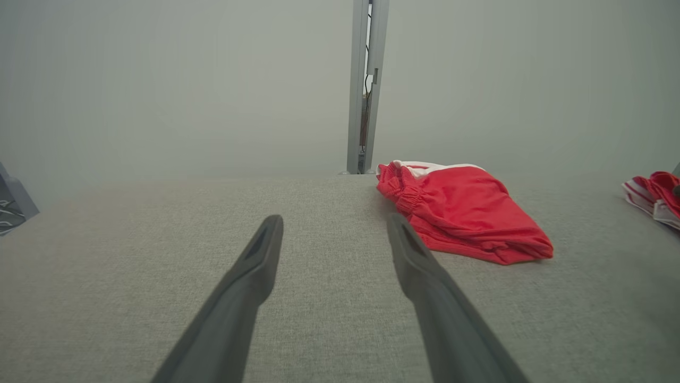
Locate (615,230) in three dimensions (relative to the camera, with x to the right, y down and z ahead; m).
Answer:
(0.333, 0.032, 0.296)

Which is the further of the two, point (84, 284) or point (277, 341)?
point (84, 284)

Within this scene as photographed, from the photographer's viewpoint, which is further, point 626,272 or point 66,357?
point 626,272

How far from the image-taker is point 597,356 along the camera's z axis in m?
0.171

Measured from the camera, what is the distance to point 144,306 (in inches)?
7.90

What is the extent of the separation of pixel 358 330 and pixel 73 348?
203 millimetres

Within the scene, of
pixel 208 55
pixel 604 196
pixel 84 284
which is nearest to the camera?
pixel 84 284

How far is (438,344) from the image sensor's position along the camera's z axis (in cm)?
6.3

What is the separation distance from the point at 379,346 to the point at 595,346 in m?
0.159

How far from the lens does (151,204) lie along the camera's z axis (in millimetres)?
337

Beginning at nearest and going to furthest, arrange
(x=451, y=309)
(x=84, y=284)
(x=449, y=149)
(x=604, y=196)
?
(x=451, y=309) < (x=84, y=284) < (x=604, y=196) < (x=449, y=149)

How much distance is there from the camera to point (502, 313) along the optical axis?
0.198 metres

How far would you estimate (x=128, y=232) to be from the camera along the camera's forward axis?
0.930ft

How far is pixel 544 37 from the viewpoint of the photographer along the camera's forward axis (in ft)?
1.850

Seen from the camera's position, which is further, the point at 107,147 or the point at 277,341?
the point at 107,147

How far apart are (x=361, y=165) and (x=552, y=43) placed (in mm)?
527

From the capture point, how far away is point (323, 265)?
0.777 feet

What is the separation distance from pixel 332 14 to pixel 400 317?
1.915ft

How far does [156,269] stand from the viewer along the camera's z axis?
0.234m

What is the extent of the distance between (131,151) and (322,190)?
1.900 feet

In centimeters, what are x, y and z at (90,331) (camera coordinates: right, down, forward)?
(-18.4, 9.5, 18.2)

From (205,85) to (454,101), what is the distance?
587 millimetres

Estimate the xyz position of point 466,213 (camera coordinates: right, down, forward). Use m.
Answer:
(0.134, 0.011, 0.273)
